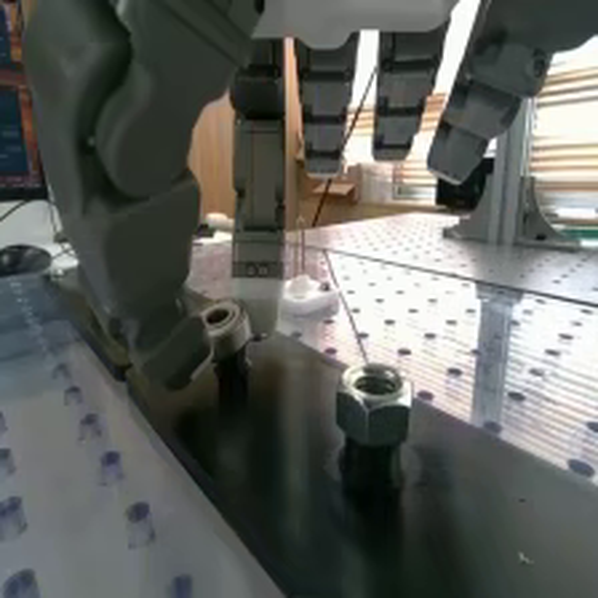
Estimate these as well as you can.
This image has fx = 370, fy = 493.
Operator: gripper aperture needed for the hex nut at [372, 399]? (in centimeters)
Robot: 1.8 centimetres
